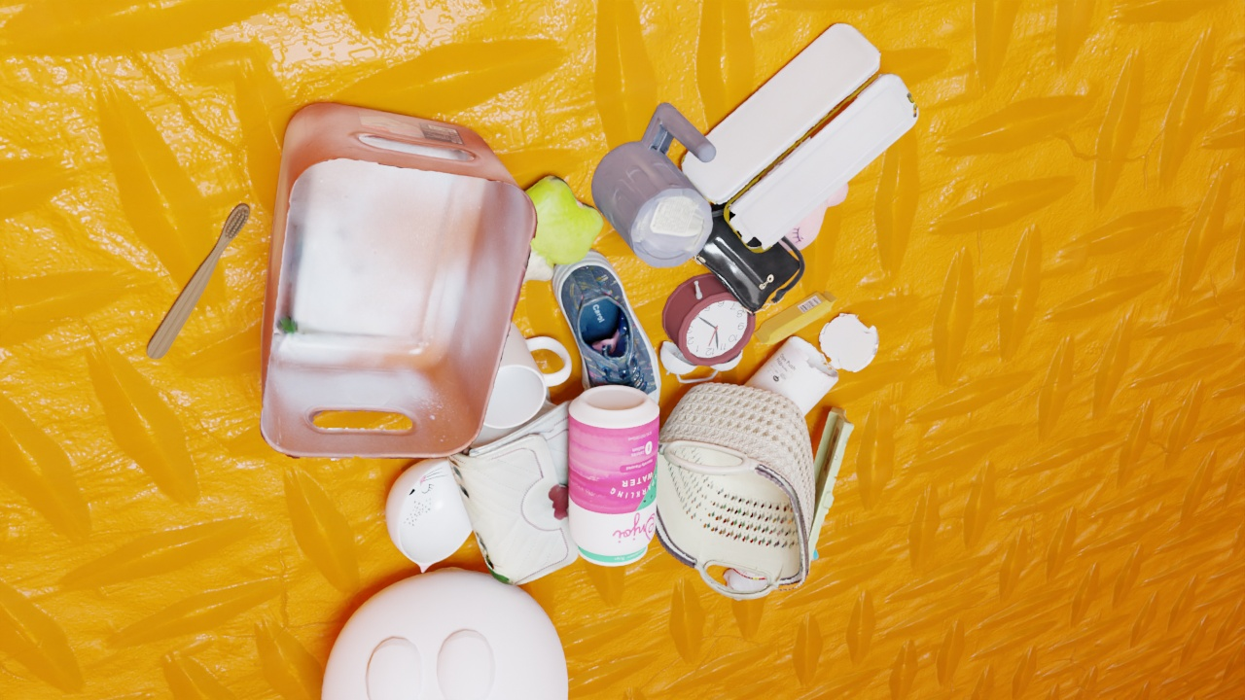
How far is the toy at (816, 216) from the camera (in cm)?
91.2
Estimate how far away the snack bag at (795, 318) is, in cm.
101.7
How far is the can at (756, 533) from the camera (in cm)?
115.5
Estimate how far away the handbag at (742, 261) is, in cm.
89.6
